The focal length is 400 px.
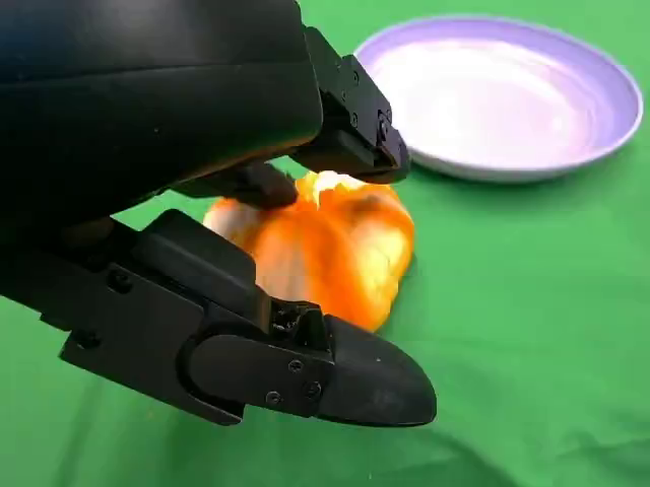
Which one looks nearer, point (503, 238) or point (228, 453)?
point (228, 453)

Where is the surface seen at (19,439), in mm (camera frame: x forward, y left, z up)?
(160, 126, -79)

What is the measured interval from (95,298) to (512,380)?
162mm

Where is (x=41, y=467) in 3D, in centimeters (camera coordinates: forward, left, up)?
(15.4, 11.3, -8.7)

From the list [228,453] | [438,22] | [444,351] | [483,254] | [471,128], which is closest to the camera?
[228,453]

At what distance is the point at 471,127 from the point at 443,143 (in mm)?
29

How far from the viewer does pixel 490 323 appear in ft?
0.616

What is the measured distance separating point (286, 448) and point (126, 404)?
72mm

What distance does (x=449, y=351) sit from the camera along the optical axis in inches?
7.07

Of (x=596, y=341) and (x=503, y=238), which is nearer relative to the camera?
(x=596, y=341)

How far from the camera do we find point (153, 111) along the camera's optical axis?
6.1cm

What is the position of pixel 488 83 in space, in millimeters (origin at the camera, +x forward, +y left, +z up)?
(308, -122, 126)

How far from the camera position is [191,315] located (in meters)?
0.084

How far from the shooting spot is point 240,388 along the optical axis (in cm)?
9.0

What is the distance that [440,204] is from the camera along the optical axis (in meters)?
0.235

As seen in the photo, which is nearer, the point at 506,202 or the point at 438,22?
the point at 506,202

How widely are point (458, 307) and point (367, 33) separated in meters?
0.290

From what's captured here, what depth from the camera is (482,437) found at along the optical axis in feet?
0.515

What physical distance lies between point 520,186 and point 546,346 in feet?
0.343

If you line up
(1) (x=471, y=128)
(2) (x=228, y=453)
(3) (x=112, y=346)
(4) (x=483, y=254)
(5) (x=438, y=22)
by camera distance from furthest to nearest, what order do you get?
1. (5) (x=438, y=22)
2. (1) (x=471, y=128)
3. (4) (x=483, y=254)
4. (2) (x=228, y=453)
5. (3) (x=112, y=346)

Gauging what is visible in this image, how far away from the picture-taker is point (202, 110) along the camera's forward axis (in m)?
0.066

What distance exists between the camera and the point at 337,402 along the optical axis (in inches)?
3.76

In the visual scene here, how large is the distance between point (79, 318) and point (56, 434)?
12.1 centimetres
